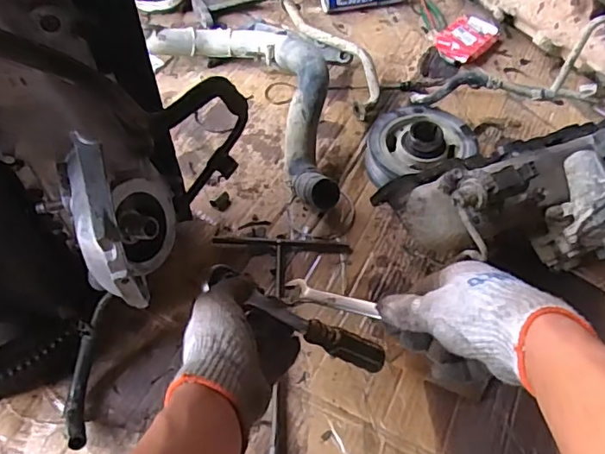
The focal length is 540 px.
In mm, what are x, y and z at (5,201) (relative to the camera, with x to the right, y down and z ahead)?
(-236, -20, 427)

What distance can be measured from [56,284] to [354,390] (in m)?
0.329

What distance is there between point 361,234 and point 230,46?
36.2cm

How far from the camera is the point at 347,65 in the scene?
876 millimetres

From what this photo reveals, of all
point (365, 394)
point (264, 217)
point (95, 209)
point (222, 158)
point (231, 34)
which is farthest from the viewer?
point (231, 34)

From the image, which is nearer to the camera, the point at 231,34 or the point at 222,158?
the point at 222,158

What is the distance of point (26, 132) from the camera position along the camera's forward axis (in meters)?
0.381

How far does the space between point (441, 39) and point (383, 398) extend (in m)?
0.587

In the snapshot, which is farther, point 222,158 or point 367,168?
point 367,168

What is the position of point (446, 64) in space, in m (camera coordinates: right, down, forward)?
(0.237, -0.267, 0.881)

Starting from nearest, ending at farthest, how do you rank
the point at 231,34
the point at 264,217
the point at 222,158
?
the point at 222,158, the point at 264,217, the point at 231,34

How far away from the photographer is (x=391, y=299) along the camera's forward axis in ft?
1.405

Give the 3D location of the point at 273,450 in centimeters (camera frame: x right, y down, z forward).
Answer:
(-3.0, 22.9, 54.9)

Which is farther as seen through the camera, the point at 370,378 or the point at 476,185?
the point at 370,378

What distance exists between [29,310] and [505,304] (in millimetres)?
451

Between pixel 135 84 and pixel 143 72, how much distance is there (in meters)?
0.013

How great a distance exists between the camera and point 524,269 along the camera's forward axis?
680 mm

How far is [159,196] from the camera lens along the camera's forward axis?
17.45 inches

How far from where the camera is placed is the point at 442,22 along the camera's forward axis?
94.5 cm

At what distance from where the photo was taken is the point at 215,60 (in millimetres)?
868

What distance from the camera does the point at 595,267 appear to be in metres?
0.674

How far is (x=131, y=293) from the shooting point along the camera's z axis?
37.6cm

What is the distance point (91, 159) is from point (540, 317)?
0.311 meters
